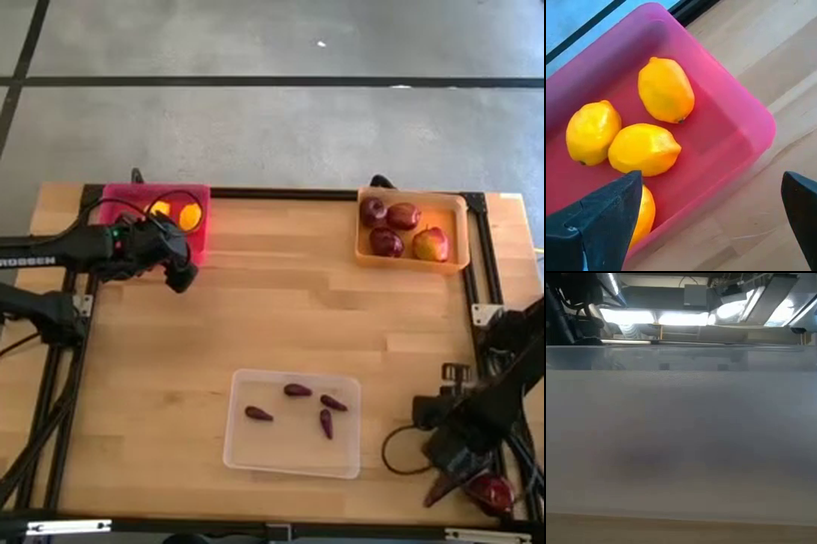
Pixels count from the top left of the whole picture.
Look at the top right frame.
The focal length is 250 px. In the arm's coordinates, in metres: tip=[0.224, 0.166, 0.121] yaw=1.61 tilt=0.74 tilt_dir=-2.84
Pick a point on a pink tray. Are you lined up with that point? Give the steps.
Pink tray: pixel (743, 115)
Where the gripper would land if lowered straight down: (728, 211)
Error right in the image ≈ 0.022 m
Error up in the image ≈ 0.092 m
Image right, in the arm's axes = (cos(yaw), sin(yaw)) = (cos(1.61), sin(1.61)) = (-0.039, 0.999)
Image up, in the arm's axes = (-sin(yaw), cos(yaw)) = (-0.999, -0.039)
Move = error right × image right + error up × image up = 0.022 × (-0.039, 0.999) + 0.092 × (-0.999, -0.039) = (-0.093, 0.018) m
New position = tip + move = (0.224, 0.166) + (-0.093, 0.018) = (0.131, 0.184) m
Length of the move = √((-0.093)² + 0.018²) = 0.095 m
Lined up (within 0.02 m)? 0.095 ≥ 0.02, so no
